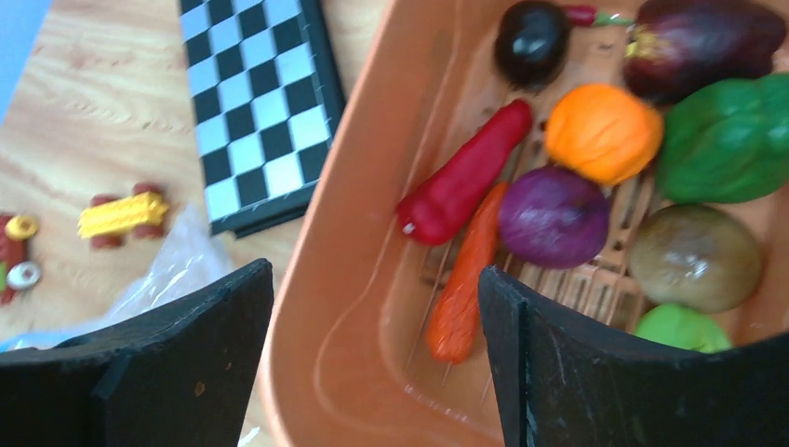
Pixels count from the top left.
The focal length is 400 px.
[request] Would sliding the long red pepper at pixel (436, 209) leftward in the image start closing the horizontal gap to the green pepper at pixel (724, 151)?
A) no
B) yes
[reply] A)
[request] Splitting the picture with one vertical line so the green pepper at pixel (724, 151) and the long red pepper at pixel (436, 209) land on different sides, which side gets the long red pepper at pixel (436, 209): left or right?
A) left
B) right
[reply] A)
